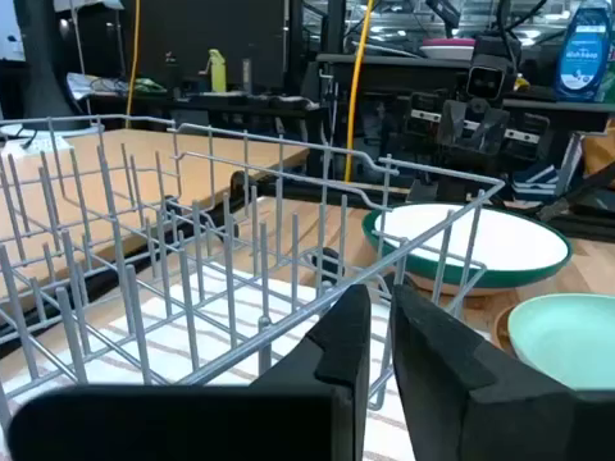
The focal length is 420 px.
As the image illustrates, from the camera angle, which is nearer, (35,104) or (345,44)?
(345,44)

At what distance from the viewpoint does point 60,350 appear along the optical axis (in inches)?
14.30

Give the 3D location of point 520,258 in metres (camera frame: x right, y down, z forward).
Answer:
(0.260, 0.034, 0.488)

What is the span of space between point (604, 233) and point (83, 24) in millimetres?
3888

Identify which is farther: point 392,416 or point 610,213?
point 610,213

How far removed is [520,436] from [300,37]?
3.612 m

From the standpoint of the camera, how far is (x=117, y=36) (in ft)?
11.117

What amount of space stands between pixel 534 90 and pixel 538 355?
0.937 metres

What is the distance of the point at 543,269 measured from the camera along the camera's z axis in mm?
394

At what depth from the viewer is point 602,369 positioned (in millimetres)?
341

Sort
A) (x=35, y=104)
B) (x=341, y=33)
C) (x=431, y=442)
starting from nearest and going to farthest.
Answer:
(x=431, y=442) < (x=341, y=33) < (x=35, y=104)

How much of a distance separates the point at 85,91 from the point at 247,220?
1.956 m

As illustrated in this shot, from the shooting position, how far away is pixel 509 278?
399mm

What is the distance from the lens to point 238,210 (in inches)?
28.24

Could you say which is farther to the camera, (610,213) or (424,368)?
(610,213)

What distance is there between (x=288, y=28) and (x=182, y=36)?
818 millimetres

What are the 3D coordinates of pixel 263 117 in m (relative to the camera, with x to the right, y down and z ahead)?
(-0.217, -0.565, 2.090)

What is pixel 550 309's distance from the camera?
0.377m

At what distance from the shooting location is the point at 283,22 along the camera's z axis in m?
3.163

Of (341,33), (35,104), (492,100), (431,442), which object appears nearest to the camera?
(431,442)

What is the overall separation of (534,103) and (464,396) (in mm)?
1151

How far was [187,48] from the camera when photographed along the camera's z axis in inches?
128.62

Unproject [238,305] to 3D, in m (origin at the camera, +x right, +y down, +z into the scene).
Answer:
(-0.070, 0.078, 0.435)
